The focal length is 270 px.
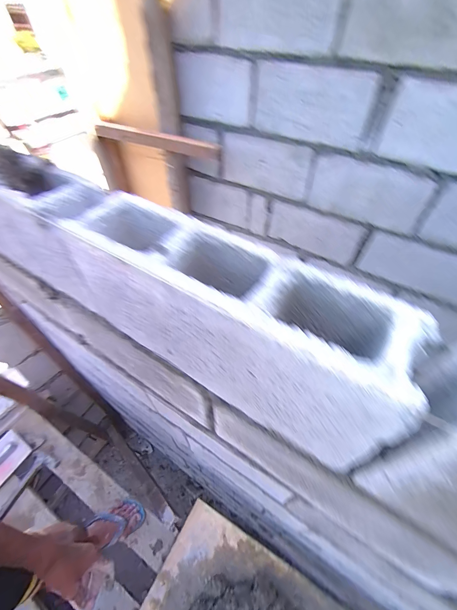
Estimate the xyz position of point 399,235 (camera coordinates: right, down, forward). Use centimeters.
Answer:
(62.8, -25.7, 99.4)

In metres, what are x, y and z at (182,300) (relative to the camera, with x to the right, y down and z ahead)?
(-0.042, -0.004, 0.249)

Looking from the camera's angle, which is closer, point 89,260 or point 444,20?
point 89,260

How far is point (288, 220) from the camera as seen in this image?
49.28 inches

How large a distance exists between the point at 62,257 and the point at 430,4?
0.967 meters

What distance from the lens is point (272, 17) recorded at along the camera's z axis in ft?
3.004

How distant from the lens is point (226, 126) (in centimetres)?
126.4

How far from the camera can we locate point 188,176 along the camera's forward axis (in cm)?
134.8

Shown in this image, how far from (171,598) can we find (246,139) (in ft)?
5.143

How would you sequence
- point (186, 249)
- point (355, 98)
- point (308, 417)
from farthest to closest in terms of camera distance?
point (355, 98)
point (186, 249)
point (308, 417)

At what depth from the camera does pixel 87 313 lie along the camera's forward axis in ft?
1.602

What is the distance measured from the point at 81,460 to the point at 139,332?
927 mm

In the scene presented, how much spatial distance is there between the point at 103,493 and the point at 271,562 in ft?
1.970

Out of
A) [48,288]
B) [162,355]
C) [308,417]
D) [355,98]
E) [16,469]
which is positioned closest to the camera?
[308,417]

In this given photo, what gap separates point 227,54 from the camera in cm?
101.6

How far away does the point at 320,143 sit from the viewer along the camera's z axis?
0.950 metres

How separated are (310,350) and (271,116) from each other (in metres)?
1.059

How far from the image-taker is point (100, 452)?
1926mm

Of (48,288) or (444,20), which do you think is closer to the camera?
(48,288)

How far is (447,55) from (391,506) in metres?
0.975

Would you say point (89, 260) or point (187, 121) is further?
point (187, 121)

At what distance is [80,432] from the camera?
5.130 ft

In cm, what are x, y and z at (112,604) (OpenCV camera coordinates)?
(-34.0, 87.4, 79.0)
